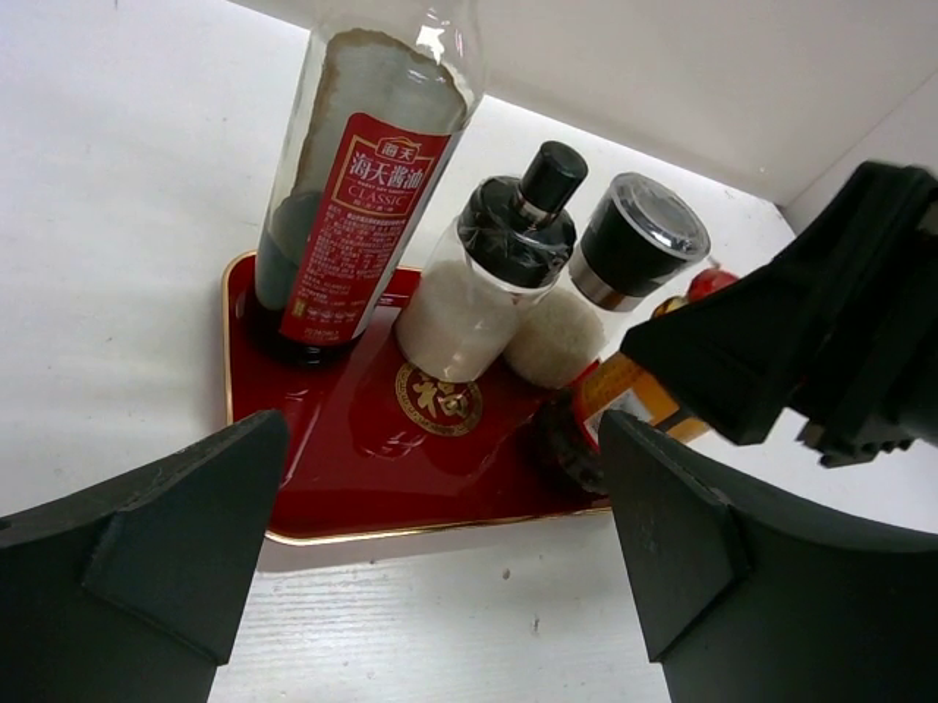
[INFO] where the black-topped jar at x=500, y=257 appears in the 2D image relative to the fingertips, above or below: above
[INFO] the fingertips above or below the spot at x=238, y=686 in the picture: above
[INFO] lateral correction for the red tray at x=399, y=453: 2.6 centimetres left
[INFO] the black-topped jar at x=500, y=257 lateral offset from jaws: 2.4 centimetres right
